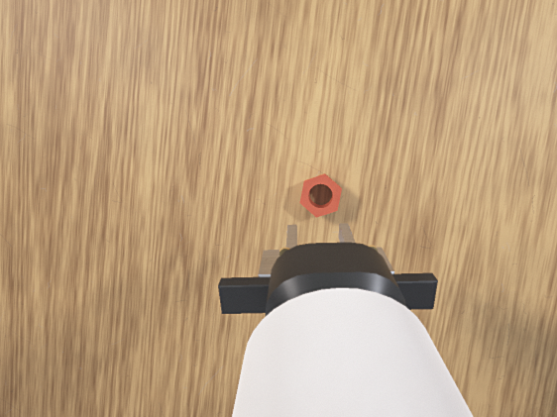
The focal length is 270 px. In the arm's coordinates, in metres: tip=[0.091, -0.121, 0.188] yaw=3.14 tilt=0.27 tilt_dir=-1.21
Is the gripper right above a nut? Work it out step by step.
Nut: pixel (320, 209)
Where the gripper would land: (321, 201)
Offset right in the picture ≈ 0.000 m
Offset up in the picture ≈ -0.004 m
Picture right, in the arm's axes = (cos(yaw), sin(yaw)) = (cos(3.14), sin(3.14)) = (-1.000, 0.002)
Picture up, in the arm's axes = (-sin(yaw), cos(yaw)) = (-0.002, -1.000)
Move = offset right × picture right + offset up × picture up = 0.000 × (-1.000, 0.002) + (-0.004) × (-0.002, -1.000) = (0.000, 0.004) m
Target = tip + move = (0.091, -0.121) + (0.000, 0.004) = (0.091, -0.117) m
Length of the move = √(0.000² + 0.004²) = 0.004 m
Lined up (within 0.02 m)? 0.004 < 0.02, so yes
